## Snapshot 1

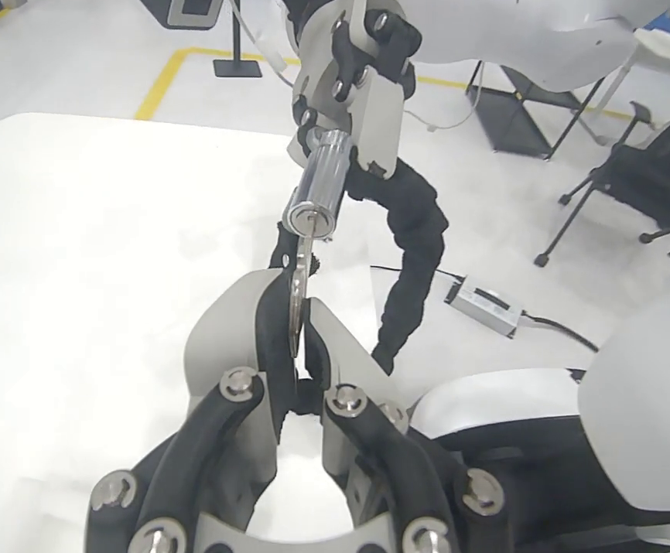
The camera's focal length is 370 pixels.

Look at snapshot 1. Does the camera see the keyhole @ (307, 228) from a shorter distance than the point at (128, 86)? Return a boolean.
true
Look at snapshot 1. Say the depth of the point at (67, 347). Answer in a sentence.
Relative to the camera, the point at (67, 347) sits at a depth of 0.33 m.
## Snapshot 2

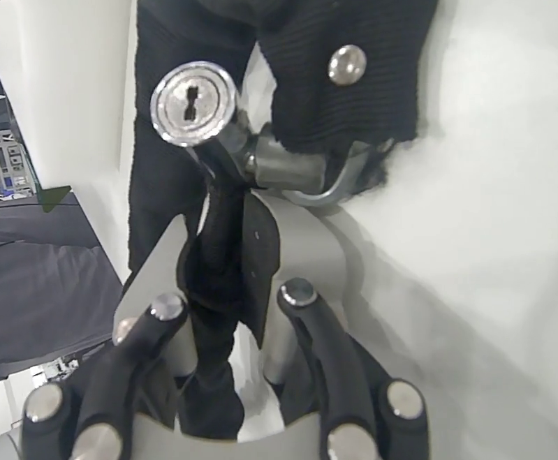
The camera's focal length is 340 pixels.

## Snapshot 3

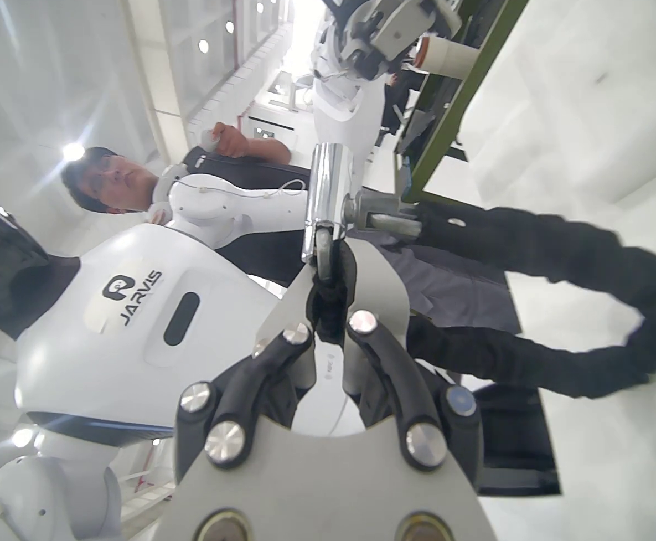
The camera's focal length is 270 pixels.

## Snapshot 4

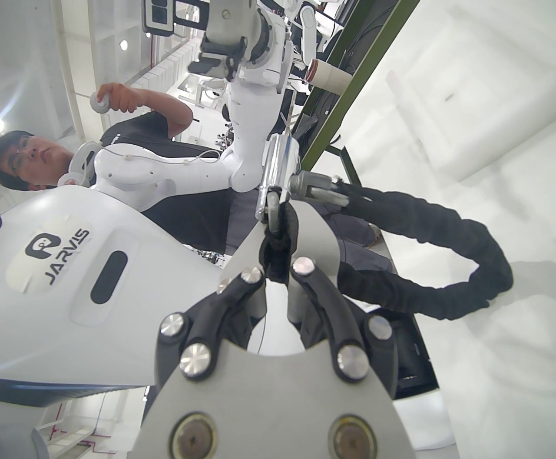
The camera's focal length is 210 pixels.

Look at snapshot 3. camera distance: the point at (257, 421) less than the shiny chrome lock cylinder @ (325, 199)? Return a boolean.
true
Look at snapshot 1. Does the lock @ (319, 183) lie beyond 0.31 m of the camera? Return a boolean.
false
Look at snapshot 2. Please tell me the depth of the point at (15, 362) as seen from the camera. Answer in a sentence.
Measured from the camera, the point at (15, 362) is 0.62 m away.
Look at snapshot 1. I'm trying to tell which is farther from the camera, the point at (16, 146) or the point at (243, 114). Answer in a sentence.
Looking at the point at (16, 146) and the point at (243, 114), the one further back is the point at (243, 114).
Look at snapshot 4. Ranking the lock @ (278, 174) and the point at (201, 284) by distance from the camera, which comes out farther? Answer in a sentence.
Out of the lock @ (278, 174) and the point at (201, 284), the one further from the camera is the point at (201, 284).
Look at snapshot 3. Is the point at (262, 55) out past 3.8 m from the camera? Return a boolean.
true
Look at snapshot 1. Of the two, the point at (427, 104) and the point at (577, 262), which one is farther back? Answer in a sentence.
Of the point at (427, 104) and the point at (577, 262), the more remote from the camera is the point at (427, 104).
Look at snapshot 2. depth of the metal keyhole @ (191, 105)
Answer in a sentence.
The metal keyhole @ (191, 105) lies at roughly 0.09 m from the camera.
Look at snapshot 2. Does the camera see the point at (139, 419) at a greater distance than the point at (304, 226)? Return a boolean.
false
